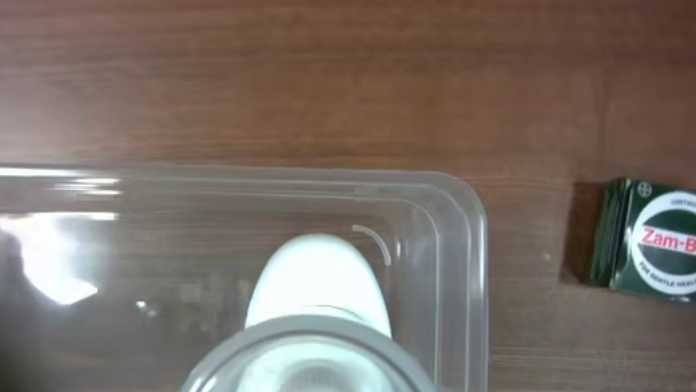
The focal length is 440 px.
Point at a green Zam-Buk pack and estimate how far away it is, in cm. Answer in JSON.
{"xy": [667, 226], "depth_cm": 23.4}
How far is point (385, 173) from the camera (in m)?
0.258
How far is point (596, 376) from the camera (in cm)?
26.0
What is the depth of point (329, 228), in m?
0.256
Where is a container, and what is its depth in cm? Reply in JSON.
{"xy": [84, 266], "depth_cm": 25.2}
